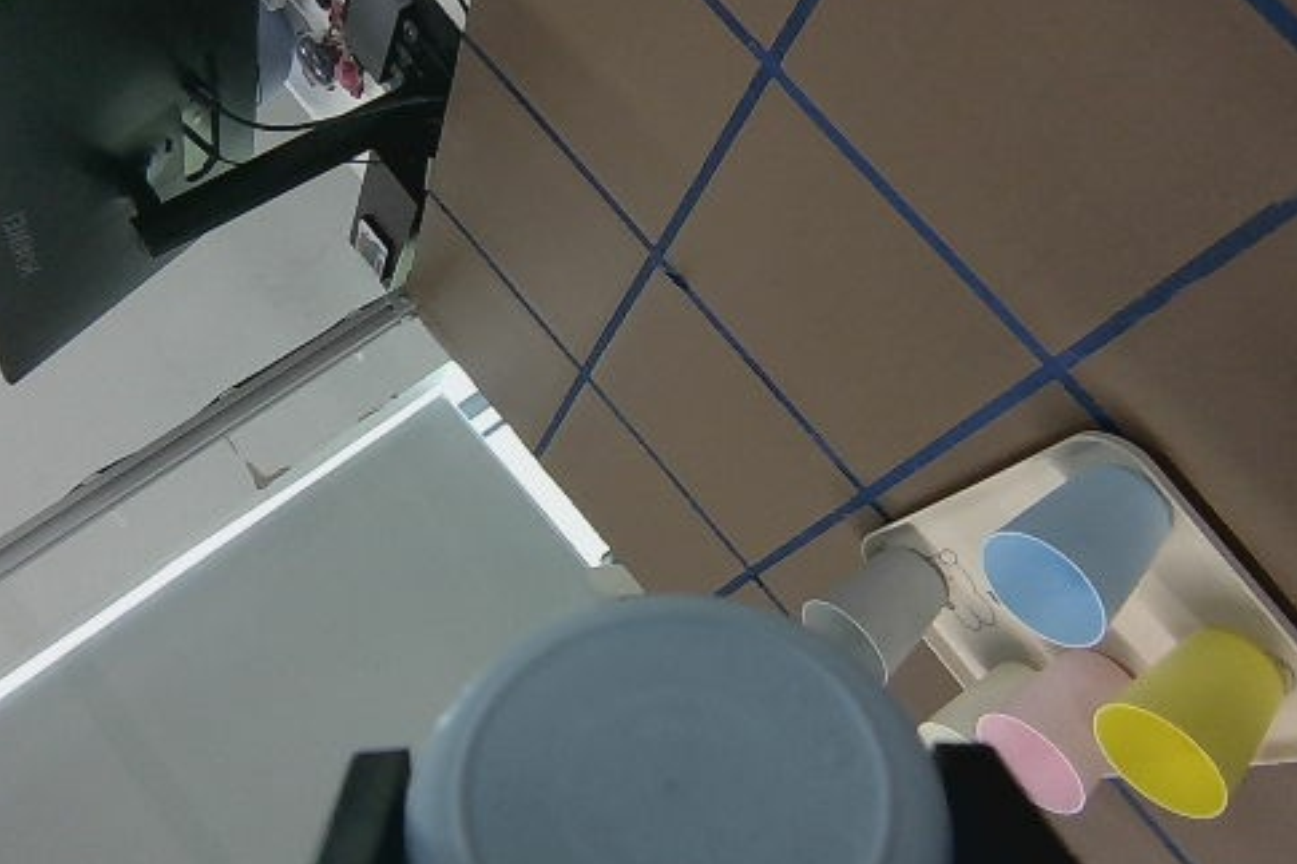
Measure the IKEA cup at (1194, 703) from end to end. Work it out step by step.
True size ≈ 10.3 cm
Endpoints: (1140, 794), (1235, 635)
Size in the image = sqrt((1235 - 1140)^2 + (794 - 635)^2) = 185 px
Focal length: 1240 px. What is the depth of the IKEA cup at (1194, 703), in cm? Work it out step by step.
Depth = focal length * true size / size in the image = 1240 * 10.3 / 185 = 69.0 cm
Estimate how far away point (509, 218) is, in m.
1.097
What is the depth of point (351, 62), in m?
1.315
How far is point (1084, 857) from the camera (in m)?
0.946
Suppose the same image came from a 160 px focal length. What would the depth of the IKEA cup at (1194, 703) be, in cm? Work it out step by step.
Depth = focal length * true size / size in the image = 160 * 10.3 / 185 = 8.9 cm
